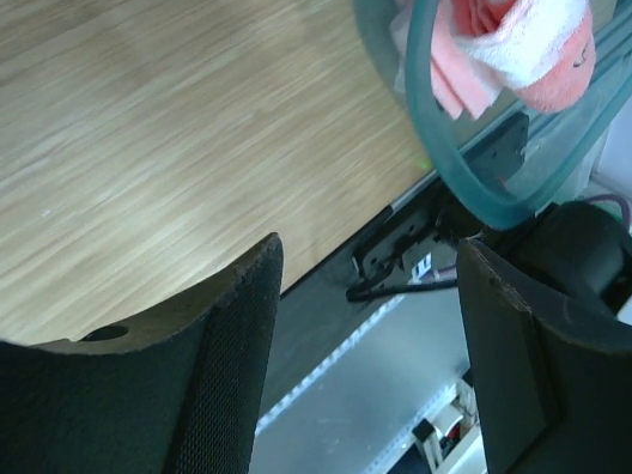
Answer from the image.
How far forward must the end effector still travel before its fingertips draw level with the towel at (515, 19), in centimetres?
approx. 10.8cm
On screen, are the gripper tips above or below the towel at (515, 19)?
below
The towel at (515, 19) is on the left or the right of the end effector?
right
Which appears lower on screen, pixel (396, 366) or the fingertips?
pixel (396, 366)
